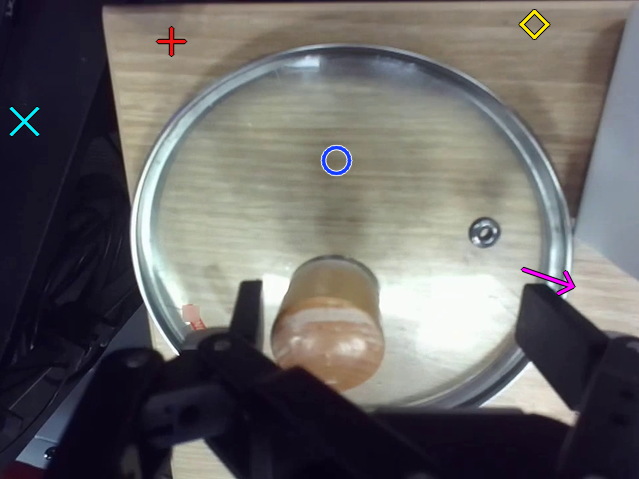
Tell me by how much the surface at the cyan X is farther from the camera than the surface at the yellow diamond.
The gap is 0.045 meters.
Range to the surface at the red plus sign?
Roughly 0.184 meters from the viewpoint.
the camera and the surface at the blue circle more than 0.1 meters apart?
Yes
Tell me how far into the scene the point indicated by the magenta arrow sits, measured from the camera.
0.212 meters.
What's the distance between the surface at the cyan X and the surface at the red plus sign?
Somewhere around 0.089 meters.
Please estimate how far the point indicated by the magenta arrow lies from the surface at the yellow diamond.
Approximately 0.108 meters.
